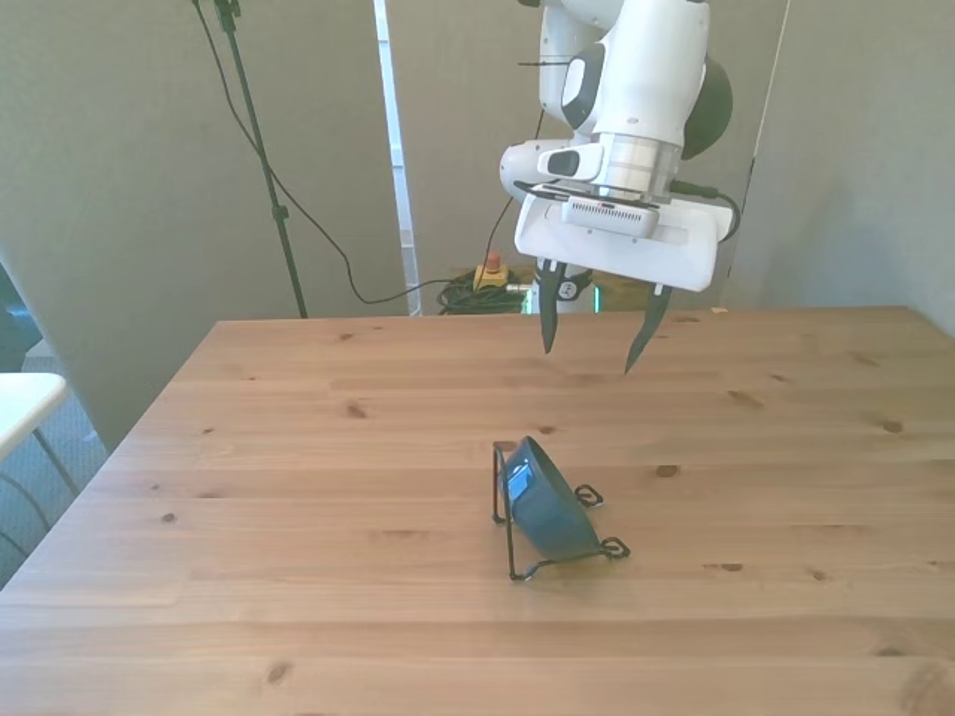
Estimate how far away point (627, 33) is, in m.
0.508
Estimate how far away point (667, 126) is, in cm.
51.7
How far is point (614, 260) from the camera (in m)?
0.571
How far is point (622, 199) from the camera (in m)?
0.543
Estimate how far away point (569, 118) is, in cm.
60.7
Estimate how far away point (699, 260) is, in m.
0.540
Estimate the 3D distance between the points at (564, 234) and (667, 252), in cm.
10.1
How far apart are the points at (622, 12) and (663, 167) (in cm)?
14.1
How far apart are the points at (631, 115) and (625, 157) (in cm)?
3.6
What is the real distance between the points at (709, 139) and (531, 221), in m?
0.211
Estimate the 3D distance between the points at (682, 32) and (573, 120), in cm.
13.5
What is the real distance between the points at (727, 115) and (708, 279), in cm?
20.1
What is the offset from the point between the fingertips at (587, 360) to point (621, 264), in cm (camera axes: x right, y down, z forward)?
2.3, -9.3, -5.3
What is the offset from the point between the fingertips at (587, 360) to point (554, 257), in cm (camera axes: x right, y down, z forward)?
-3.8, -10.5, -2.7
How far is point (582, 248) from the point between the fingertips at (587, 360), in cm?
11.9
